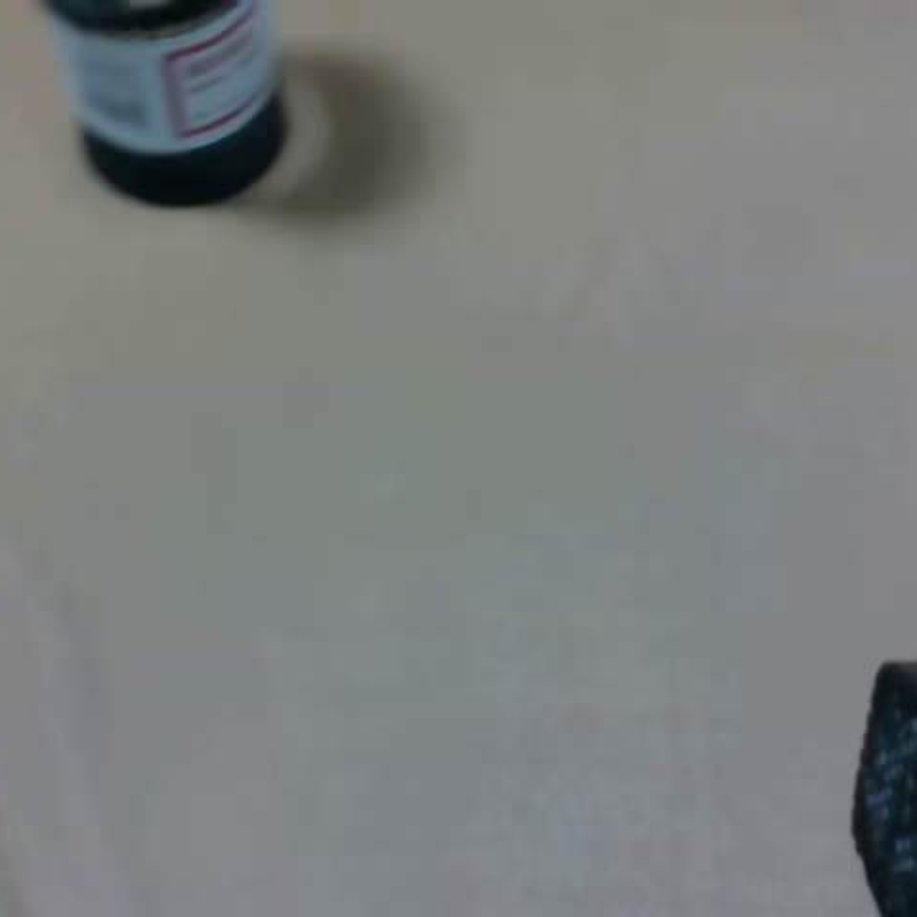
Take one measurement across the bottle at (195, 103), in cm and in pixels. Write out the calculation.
Real span ≈ 7.7 cm
Opposite edges: (75, 103), (281, 103)
Span in the image = 281 − 75 = 206 px
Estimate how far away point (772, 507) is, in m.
0.398
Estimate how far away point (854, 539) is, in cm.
39.3
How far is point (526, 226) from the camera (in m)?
0.453
